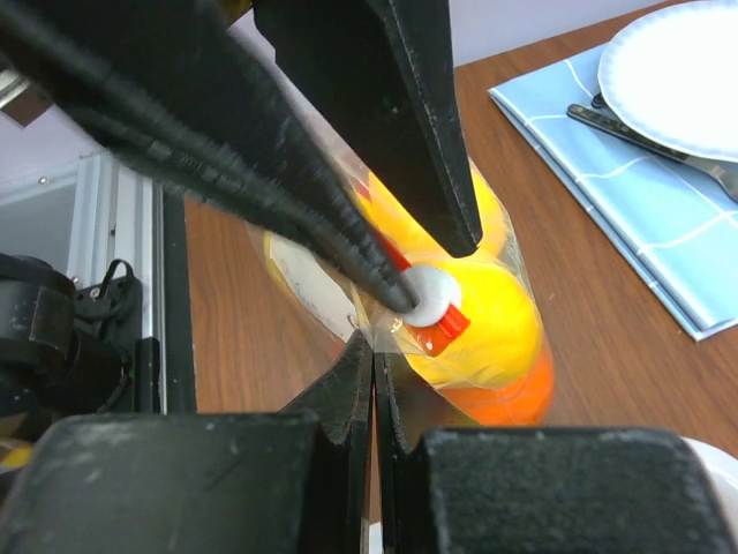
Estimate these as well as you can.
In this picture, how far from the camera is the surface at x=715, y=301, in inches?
12.7 inches.
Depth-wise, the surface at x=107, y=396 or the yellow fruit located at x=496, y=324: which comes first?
The yellow fruit located at x=496, y=324.
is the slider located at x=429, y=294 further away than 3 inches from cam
Yes.
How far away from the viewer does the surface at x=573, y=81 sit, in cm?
45.6 centimeters.
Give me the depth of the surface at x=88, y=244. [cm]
46.1 centimeters.
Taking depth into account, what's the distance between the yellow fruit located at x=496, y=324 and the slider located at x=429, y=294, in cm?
9.2 centimeters.
